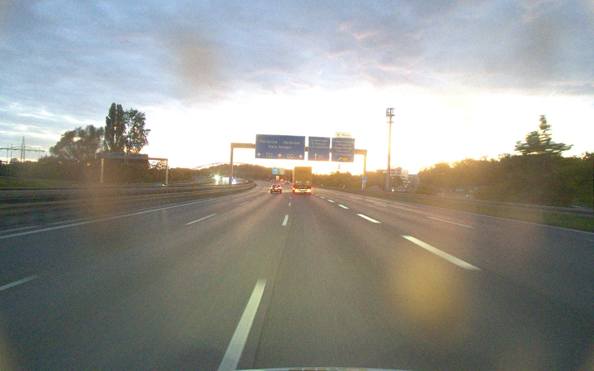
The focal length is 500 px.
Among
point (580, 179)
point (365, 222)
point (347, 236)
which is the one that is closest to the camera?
point (347, 236)

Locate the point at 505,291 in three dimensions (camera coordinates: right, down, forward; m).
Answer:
(3.01, 1.54, 7.41)

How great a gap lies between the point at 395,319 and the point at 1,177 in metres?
78.8

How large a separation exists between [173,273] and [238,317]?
10.3 ft

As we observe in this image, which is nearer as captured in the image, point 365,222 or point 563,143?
point 365,222

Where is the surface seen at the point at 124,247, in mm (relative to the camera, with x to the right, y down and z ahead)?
(-4255, 1487, 11967)

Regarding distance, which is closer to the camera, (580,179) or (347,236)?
(347,236)

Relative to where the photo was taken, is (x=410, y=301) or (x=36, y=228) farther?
(x=36, y=228)

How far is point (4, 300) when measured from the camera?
253 inches

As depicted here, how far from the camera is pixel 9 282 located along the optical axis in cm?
760

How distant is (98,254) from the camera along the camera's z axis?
10783mm

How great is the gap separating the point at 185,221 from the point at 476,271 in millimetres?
13601

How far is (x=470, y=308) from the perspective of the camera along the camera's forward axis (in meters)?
6.36

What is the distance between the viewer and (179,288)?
732cm

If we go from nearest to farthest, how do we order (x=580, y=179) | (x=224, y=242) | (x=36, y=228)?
(x=224, y=242)
(x=36, y=228)
(x=580, y=179)

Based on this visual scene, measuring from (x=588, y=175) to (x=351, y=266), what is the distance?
30054 mm

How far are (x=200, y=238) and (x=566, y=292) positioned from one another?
968cm

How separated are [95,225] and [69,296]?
474 inches

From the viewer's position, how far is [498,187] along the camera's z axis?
38879 mm

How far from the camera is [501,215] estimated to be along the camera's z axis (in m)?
26.5

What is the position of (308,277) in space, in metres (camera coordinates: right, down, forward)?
(0.11, 1.50, 8.25)

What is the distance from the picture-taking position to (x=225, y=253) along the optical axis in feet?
37.1

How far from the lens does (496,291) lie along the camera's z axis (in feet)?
24.4
